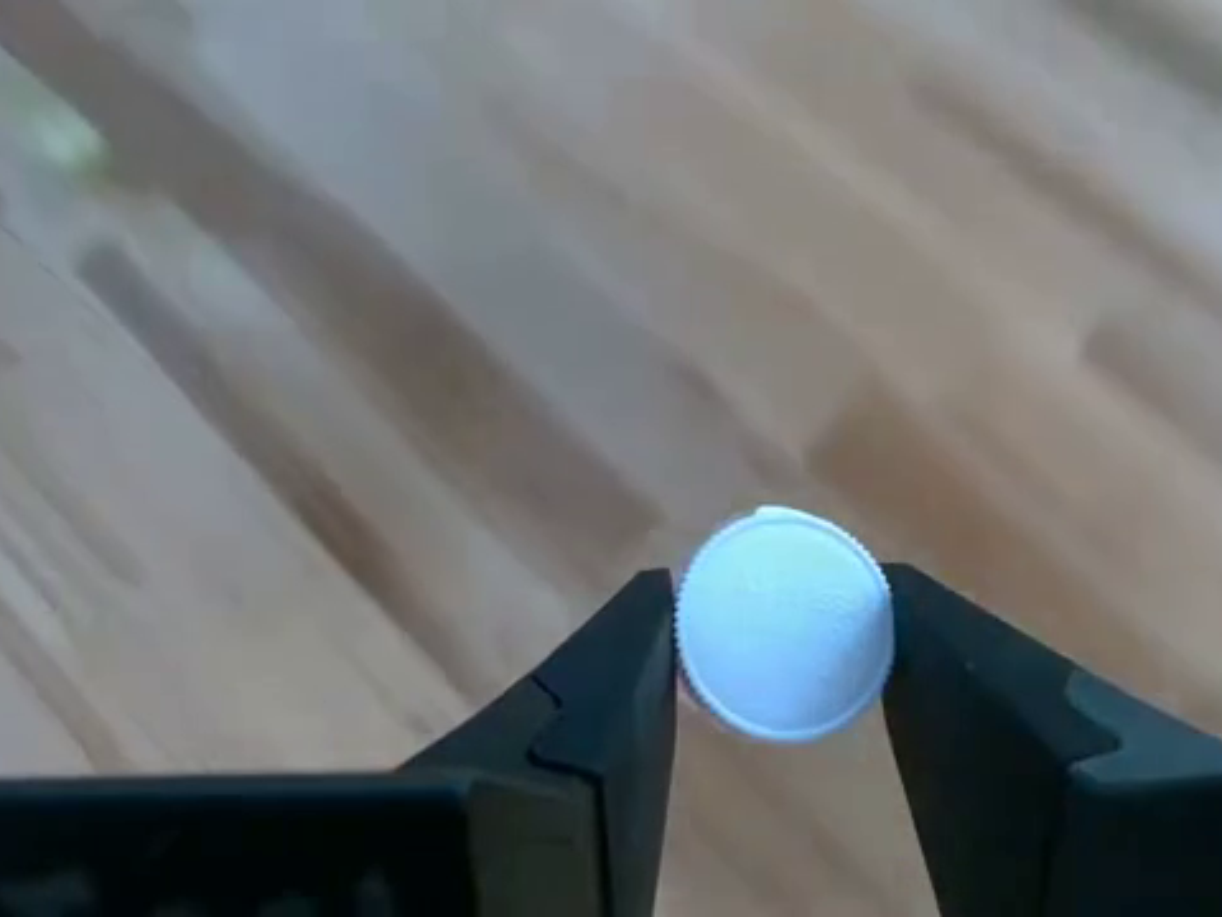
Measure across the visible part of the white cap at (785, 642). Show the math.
True size ≈ 2.7 cm
Endpoints: (785, 508), (785, 742)
Apparent size = 742 - 508 = 234 px
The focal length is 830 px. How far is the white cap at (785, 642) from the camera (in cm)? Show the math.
Depth = focal length * true size / apparent size = 830 * 2.7 / 234 = 9.6 cm
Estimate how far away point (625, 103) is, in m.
0.310
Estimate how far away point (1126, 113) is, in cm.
30.2
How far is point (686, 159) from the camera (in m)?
0.303
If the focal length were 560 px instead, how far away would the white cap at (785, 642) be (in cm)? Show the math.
Depth = focal length * true size / apparent size = 560 * 2.7 / 234 = 6.5 cm
